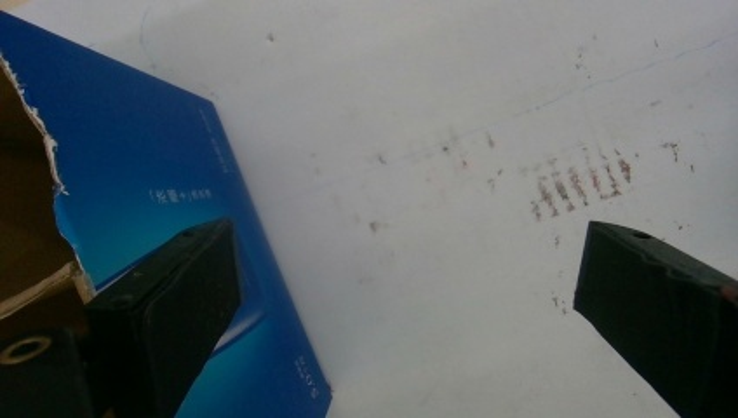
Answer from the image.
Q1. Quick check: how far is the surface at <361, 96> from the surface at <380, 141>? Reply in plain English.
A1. The distance from the surface at <361, 96> to the surface at <380, 141> is 36 mm.

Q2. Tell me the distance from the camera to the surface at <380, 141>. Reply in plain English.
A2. The camera sees the surface at <380, 141> at a depth of 277 mm.

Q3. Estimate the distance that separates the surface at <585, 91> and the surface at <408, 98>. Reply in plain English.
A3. A string stretched from the surface at <585, 91> to the surface at <408, 98> would measure 123 mm.

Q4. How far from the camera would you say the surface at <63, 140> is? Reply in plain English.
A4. In this image, the depth of the surface at <63, 140> is roughly 135 mm.

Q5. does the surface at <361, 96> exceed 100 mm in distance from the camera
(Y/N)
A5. Y

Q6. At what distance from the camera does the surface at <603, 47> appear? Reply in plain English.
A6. Looking through the camera, the surface at <603, 47> is about 257 mm away.

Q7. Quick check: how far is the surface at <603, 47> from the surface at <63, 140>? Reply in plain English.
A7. The real-world distance between the surface at <603, 47> and the surface at <63, 140> is approximately 309 mm.

